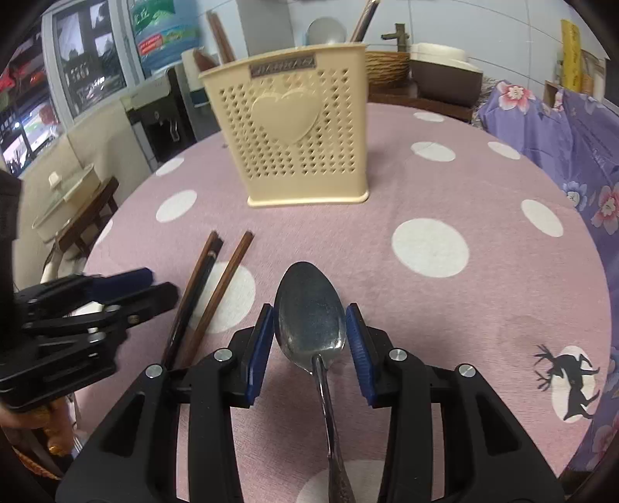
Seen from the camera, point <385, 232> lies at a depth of 0.204 metres.
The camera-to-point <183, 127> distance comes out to 0.725 metres.
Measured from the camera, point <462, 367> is 0.061 metres away.
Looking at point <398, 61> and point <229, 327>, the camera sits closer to point <229, 327>.
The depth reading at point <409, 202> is 0.229 metres.
